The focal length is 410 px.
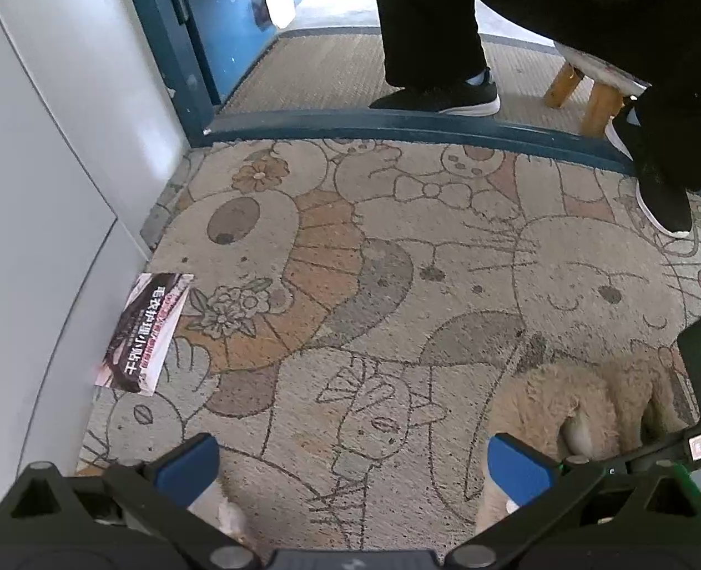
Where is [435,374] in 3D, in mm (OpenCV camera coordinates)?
(81, 84, 380)

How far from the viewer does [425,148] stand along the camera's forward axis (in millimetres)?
573

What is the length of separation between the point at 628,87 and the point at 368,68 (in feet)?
1.784

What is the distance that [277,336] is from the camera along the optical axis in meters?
0.418

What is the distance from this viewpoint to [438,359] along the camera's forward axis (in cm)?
38.8

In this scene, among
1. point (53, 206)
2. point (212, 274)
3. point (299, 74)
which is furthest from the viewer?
point (299, 74)

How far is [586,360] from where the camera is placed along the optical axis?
1.211 ft

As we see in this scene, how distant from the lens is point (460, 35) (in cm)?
57.7

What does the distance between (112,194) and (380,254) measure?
33.7cm

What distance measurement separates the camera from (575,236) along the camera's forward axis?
1.515 ft

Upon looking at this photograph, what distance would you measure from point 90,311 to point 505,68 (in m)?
0.953

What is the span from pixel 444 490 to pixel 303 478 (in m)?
0.125

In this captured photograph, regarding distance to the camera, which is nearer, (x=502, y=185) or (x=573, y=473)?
(x=573, y=473)

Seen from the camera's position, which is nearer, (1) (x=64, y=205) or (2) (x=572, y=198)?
(1) (x=64, y=205)

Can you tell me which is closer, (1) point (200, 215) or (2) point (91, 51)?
(2) point (91, 51)

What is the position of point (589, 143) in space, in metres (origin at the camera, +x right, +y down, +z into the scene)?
(0.382, -0.243, 0.566)

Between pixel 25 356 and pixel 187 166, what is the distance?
399mm

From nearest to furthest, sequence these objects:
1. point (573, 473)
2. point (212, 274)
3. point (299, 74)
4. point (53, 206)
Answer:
point (573, 473) → point (53, 206) → point (212, 274) → point (299, 74)

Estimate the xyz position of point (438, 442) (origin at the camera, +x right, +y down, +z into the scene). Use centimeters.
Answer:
(7.8, 13.8, 34.2)

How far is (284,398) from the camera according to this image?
0.380 m

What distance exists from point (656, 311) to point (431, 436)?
1.028 ft

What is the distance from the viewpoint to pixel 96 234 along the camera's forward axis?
1.341ft

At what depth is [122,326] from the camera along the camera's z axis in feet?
1.449
